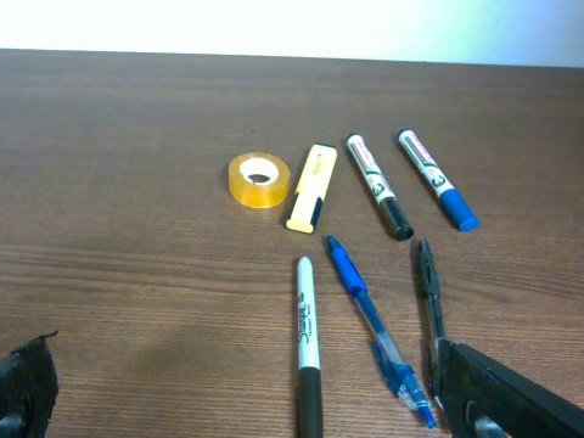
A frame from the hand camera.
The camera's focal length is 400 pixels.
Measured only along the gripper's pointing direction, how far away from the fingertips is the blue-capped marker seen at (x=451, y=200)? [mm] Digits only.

240

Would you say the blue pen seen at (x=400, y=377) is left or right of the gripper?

right

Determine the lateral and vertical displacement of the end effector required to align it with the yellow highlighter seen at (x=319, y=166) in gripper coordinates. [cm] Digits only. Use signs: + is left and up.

(-6.2, -3.6)

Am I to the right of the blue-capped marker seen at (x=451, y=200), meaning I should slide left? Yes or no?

no

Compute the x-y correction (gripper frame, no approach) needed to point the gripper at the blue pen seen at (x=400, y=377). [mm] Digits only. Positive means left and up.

(-87, -107)

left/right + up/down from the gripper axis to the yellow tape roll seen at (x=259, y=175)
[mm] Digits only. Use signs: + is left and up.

(-7, -44)

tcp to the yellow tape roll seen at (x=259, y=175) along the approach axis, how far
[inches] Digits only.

10.8

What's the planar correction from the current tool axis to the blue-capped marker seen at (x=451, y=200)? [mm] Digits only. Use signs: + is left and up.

(-170, -54)

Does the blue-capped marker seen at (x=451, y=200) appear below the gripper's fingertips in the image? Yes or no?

no

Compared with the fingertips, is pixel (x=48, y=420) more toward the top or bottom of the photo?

bottom

